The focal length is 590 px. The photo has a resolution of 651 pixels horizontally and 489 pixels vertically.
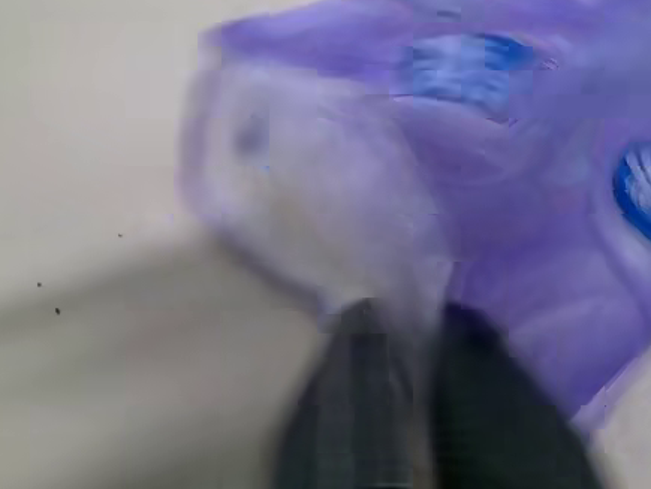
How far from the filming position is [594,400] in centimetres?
9.9

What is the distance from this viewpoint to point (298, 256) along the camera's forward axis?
10.7cm

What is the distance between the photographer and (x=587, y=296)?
107mm

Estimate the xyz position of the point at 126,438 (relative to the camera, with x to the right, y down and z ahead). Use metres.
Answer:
(-0.031, 0.030, 0.090)

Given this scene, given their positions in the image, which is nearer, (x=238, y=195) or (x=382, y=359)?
(x=382, y=359)

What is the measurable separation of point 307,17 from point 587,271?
0.077 m

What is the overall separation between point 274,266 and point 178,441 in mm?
35

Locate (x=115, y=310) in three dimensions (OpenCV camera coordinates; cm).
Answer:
(-3.8, 1.2, 10.5)

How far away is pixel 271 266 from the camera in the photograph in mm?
108

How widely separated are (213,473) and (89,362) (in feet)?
0.095

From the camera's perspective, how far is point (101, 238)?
11.4 centimetres

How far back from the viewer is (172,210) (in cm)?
12.1

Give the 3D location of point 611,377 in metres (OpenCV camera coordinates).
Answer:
(0.050, 0.023, 0.103)

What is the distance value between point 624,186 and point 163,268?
95 millimetres

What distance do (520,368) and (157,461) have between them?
0.181 ft

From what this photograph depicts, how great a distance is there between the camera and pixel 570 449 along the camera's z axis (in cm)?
6.5

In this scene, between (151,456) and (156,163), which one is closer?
(151,456)

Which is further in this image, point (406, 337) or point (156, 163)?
point (156, 163)

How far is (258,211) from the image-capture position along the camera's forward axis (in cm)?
11.2

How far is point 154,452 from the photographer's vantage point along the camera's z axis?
8.9 centimetres
